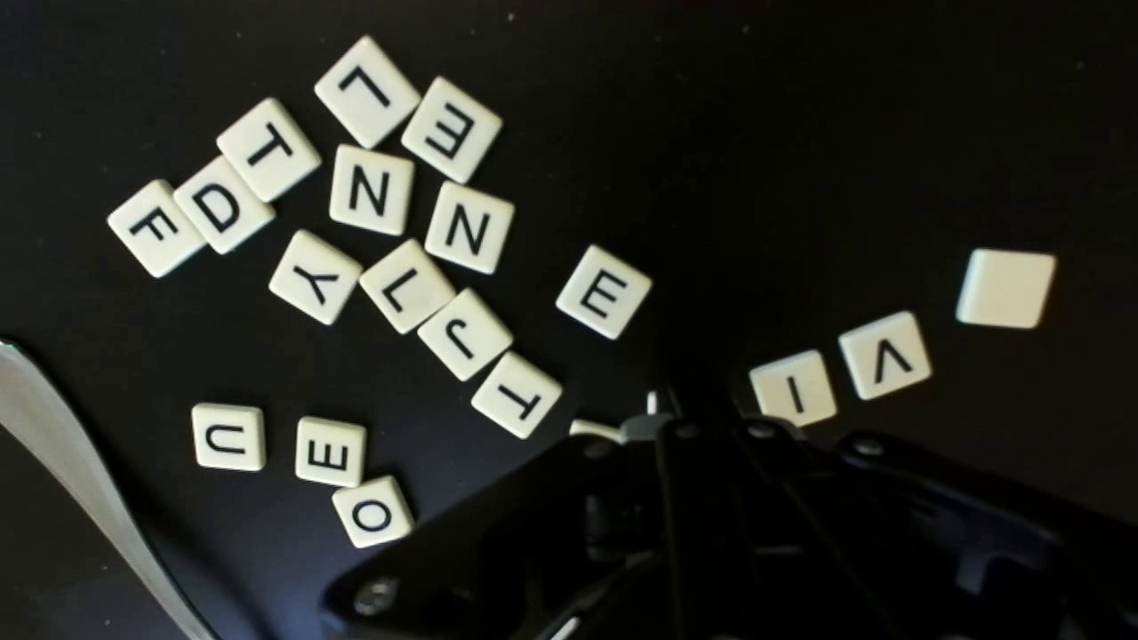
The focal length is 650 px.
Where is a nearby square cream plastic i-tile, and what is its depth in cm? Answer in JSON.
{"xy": [793, 388], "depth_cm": 17.4}
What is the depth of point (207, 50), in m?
0.157
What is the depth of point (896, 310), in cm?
16.8
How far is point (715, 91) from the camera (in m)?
0.154
